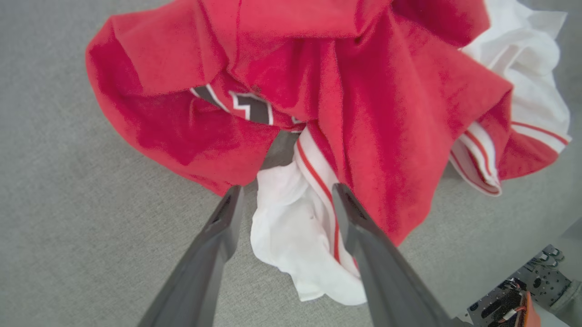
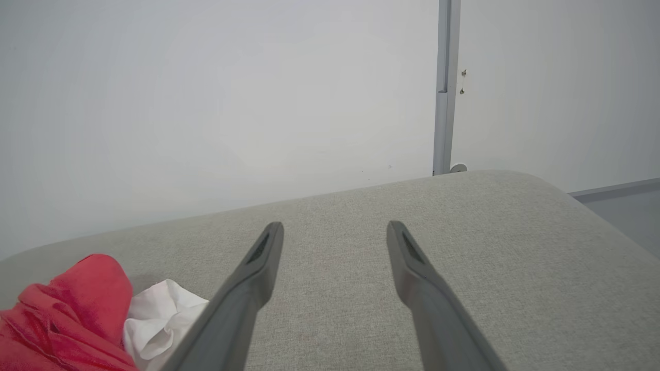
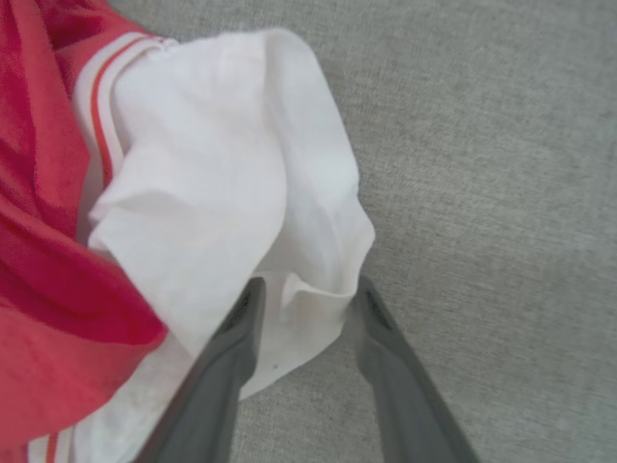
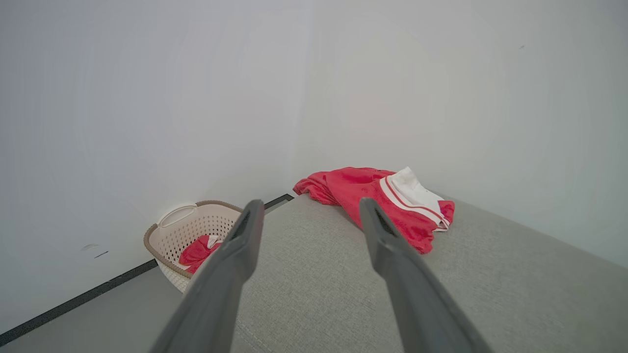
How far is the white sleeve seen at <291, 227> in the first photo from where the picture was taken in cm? 15.5
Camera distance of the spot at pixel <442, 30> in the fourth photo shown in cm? 54.5
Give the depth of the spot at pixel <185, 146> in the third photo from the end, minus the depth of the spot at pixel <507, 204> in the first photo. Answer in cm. 32.2
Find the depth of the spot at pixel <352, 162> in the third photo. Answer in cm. 11.2
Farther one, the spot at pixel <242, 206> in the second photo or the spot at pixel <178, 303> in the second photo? spot at pixel <242, 206> in the second photo
